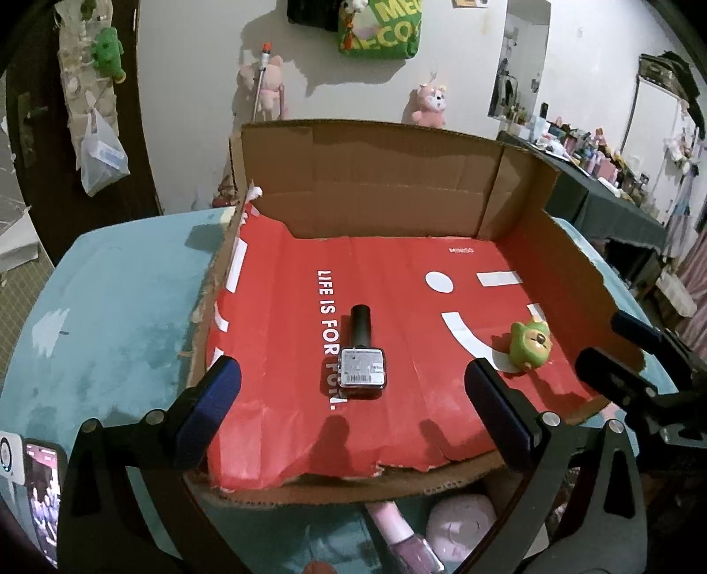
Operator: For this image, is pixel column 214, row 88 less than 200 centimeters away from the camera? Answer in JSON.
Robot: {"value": true}
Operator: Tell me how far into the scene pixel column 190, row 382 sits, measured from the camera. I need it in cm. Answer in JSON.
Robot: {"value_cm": 11.6}
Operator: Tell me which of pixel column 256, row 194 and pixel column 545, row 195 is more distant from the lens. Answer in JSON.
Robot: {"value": "pixel column 545, row 195"}
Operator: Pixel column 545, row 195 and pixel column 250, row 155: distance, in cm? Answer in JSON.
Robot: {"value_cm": 34.6}
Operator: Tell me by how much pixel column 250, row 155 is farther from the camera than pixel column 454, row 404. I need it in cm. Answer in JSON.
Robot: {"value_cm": 5.0}
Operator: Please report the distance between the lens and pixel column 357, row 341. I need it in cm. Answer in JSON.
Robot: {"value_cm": 20.0}
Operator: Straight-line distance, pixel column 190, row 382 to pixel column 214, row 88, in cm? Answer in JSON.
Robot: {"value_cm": 131.5}
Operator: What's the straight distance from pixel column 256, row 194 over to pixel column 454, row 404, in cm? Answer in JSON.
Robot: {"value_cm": 24.4}
